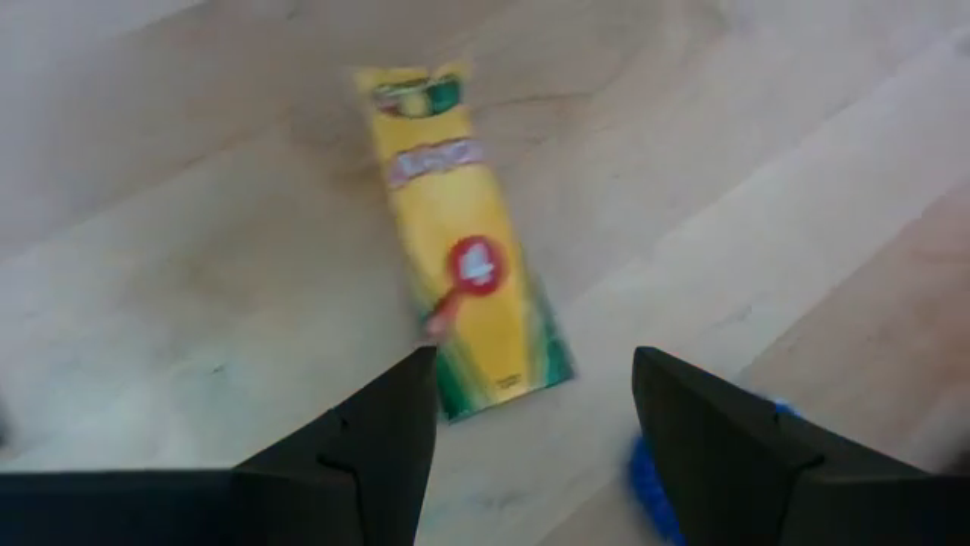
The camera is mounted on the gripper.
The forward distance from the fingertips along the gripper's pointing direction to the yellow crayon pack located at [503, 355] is 10 mm.
